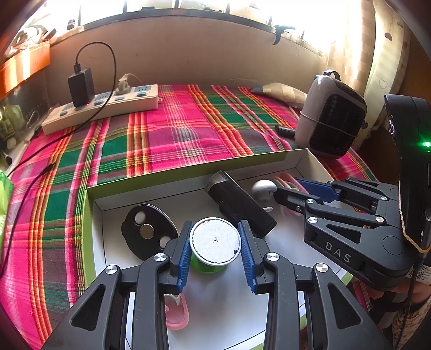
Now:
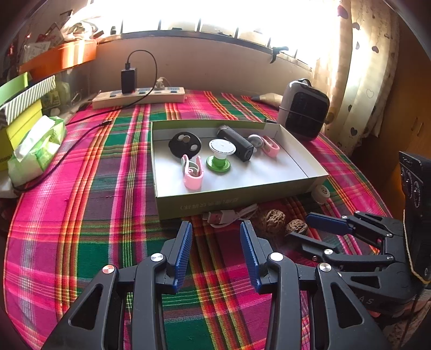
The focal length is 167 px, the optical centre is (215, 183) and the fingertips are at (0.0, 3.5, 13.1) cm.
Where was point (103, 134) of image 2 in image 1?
[44, 192]
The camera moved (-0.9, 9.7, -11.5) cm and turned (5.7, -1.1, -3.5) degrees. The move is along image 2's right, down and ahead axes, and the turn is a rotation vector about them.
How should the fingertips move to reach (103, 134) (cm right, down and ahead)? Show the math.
Match in image 1: (44, 192)
Lens distortion: too large to triangulate
Estimated depth ≈ 23.9 cm
Right of the camera ≈ -20.1 cm
Down from the camera ≈ -8.8 cm
From the fingertips = (right, down, depth) − fingertips = (-20.1, -8.8, 23.9) − (0.0, 3.5, 13.1) = (-20.1, -12.3, 10.8) cm
Between the fingers? no
